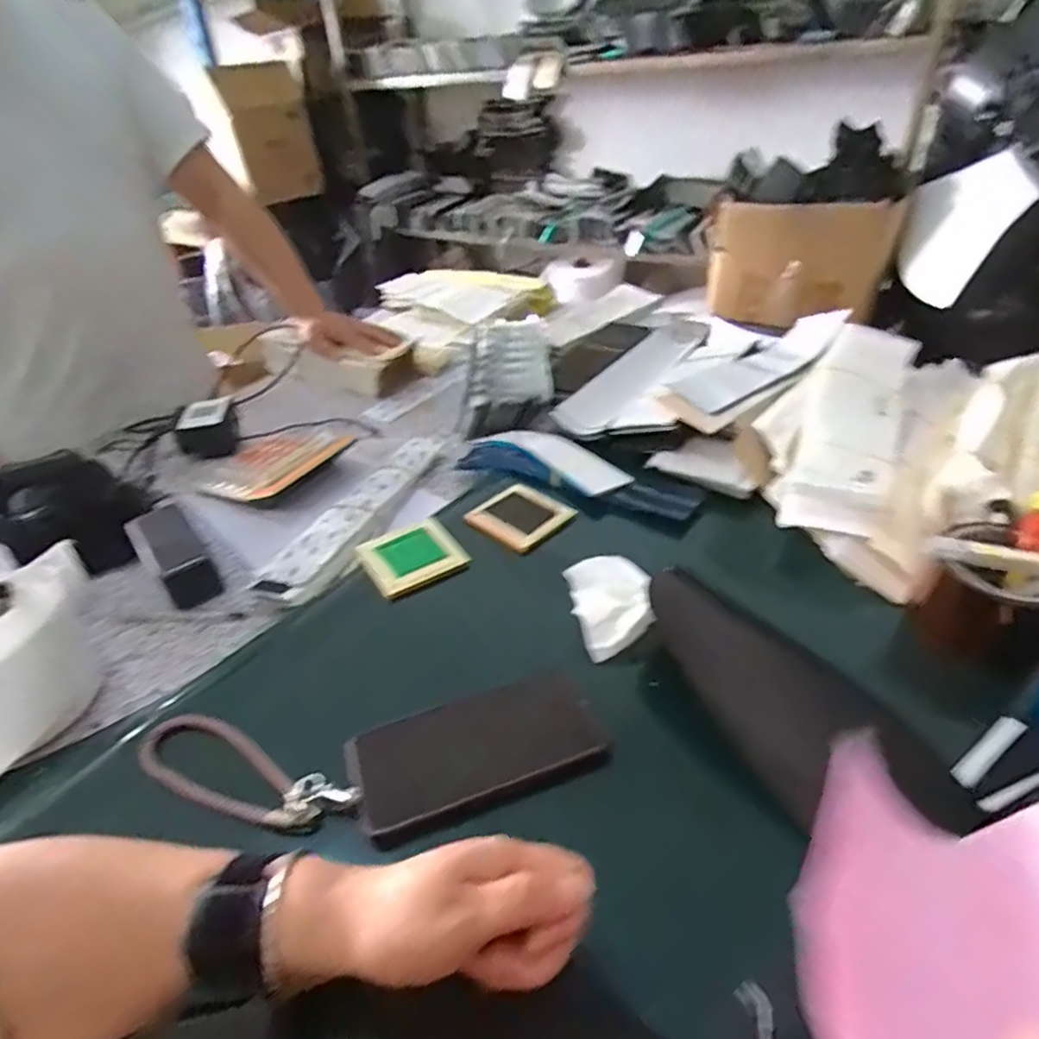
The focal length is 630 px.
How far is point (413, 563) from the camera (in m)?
0.586
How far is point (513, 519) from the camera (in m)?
0.632
